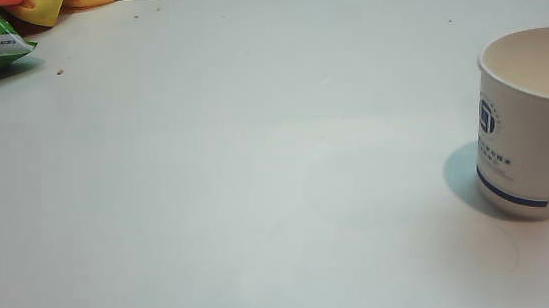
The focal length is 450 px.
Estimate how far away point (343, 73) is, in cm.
40.6
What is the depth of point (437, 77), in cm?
38.2
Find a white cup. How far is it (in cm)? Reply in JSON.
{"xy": [539, 107], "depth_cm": 20.3}
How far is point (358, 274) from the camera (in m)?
0.239
